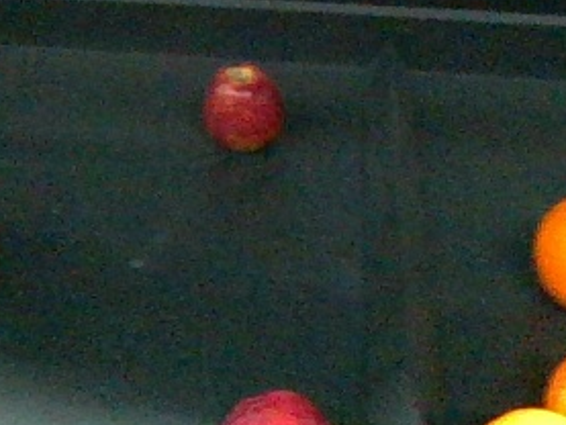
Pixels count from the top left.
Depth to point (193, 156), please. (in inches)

32.2 inches

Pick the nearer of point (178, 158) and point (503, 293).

point (503, 293)

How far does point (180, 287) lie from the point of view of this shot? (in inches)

26.7 inches

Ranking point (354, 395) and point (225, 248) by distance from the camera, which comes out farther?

point (225, 248)

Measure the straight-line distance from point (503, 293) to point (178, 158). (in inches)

13.1 inches

